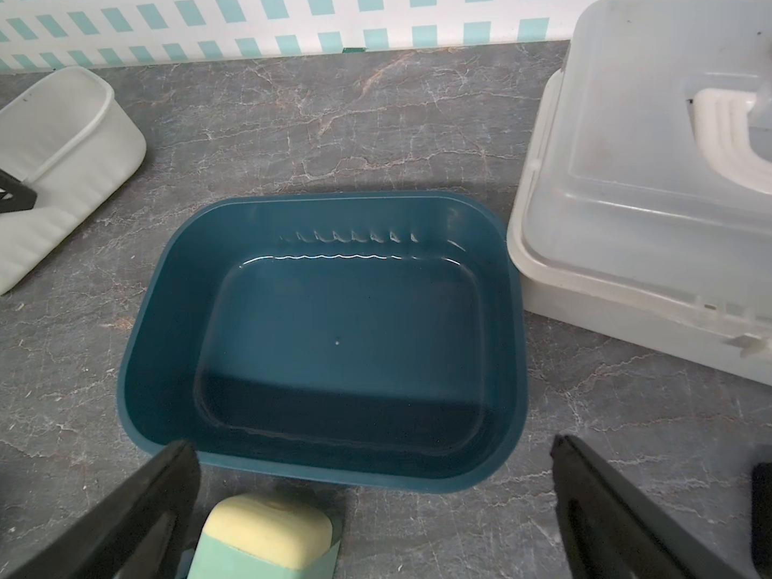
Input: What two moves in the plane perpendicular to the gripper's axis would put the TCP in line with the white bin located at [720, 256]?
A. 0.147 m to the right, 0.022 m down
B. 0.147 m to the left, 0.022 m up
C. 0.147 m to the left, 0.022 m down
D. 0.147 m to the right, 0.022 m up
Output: D
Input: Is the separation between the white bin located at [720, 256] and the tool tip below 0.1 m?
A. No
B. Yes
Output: A
